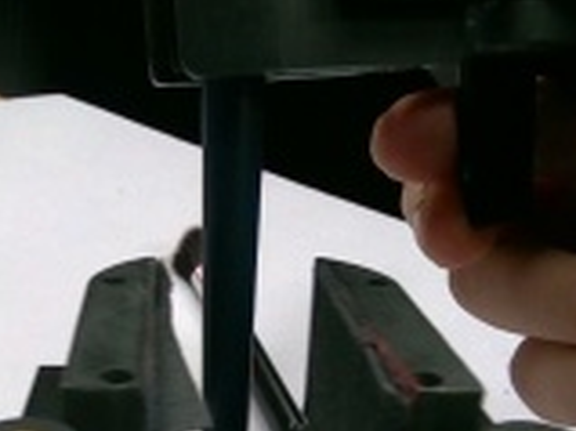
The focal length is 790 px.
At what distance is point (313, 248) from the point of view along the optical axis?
453mm

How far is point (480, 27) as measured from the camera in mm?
115

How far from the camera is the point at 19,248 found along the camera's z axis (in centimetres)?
36.8

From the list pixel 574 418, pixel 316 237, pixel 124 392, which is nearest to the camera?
pixel 124 392

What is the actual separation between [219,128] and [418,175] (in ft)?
0.284

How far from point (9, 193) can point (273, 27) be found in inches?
14.46

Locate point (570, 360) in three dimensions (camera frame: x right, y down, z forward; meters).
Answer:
(0.056, 0.030, 0.167)

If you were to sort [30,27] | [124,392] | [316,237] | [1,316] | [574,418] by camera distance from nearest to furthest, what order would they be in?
1. [124,392]
2. [574,418]
3. [1,316]
4. [316,237]
5. [30,27]

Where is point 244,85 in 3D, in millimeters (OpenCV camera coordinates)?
(-5, -15, 94)

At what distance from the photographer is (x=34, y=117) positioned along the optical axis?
567 mm

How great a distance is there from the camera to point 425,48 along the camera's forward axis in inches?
4.34

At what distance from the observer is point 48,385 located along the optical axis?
0.087 m

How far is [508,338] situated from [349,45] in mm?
323

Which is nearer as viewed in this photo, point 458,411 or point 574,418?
point 458,411

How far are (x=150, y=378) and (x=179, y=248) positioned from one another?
0.997ft

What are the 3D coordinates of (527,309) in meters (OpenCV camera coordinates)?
(0.047, 0.019, 0.166)

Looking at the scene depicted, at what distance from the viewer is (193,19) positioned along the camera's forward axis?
0.310 feet

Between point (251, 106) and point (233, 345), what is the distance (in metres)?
0.029

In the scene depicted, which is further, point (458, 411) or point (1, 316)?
point (1, 316)

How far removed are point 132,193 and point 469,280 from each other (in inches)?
12.66

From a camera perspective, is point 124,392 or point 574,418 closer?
point 124,392

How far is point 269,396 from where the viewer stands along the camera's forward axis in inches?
11.21

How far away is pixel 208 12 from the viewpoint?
0.308ft
